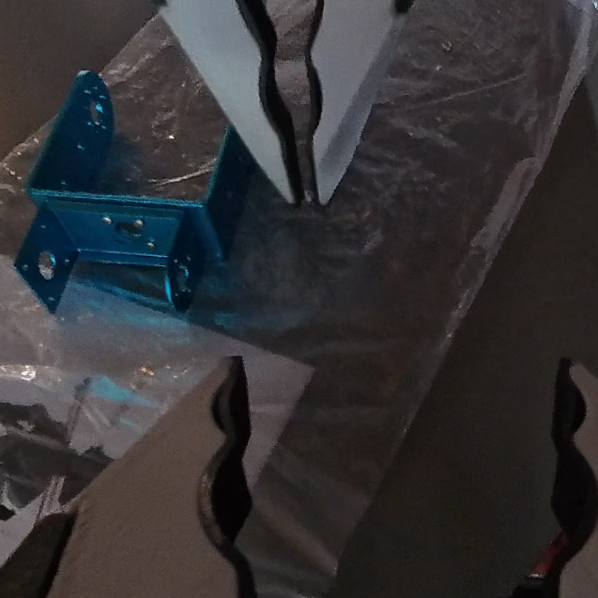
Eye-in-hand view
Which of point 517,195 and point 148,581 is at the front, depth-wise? Should be point 148,581.
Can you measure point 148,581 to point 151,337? About 5.2 in, straight-line.
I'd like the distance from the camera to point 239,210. Close to 9.0 in.
